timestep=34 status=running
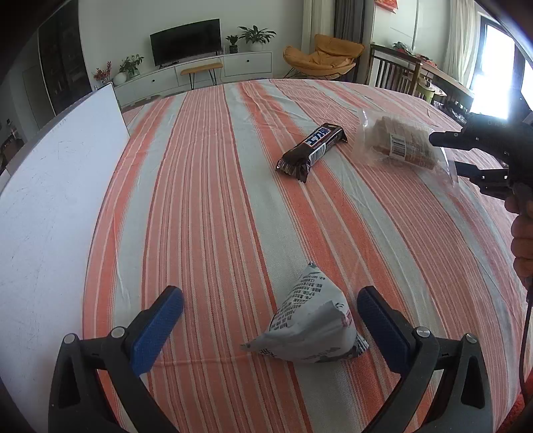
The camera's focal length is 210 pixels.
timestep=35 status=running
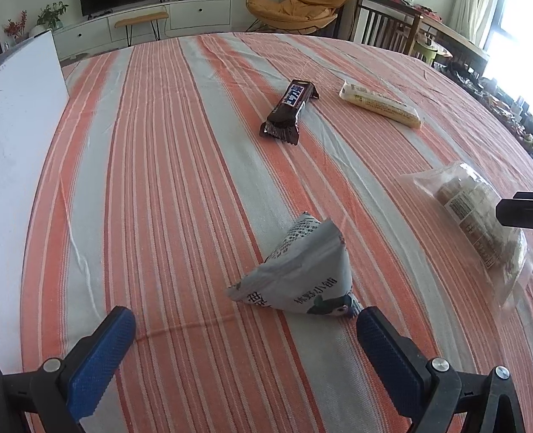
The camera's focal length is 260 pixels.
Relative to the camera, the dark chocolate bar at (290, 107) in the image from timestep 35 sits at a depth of 20.3 centimeters.
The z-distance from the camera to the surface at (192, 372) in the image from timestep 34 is 8.5 centimeters.
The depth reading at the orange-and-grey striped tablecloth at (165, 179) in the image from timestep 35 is 16.2 centimeters.
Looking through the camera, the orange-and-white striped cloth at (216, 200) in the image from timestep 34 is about 15.7 centimeters away.
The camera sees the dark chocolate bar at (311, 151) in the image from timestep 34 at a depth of 16.7 centimeters.
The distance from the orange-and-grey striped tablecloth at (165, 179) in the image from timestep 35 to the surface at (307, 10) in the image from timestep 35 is 207.9 centimeters.
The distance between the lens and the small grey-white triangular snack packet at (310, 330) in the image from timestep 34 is 7.0 centimeters.
